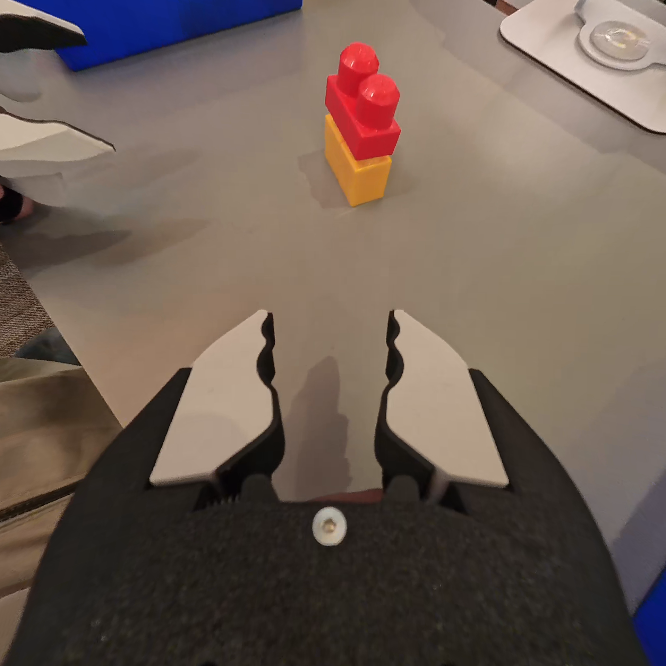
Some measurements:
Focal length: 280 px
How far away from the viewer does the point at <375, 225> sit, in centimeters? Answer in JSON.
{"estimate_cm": 24.4}
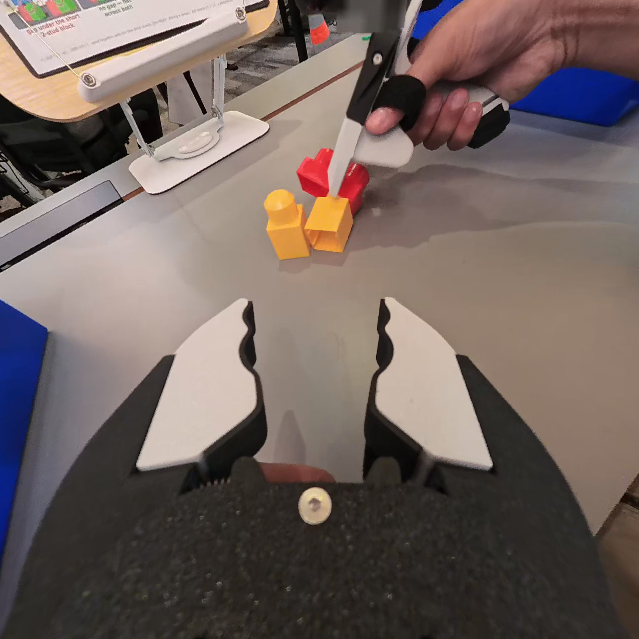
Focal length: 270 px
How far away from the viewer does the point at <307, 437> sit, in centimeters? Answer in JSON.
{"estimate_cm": 17.5}
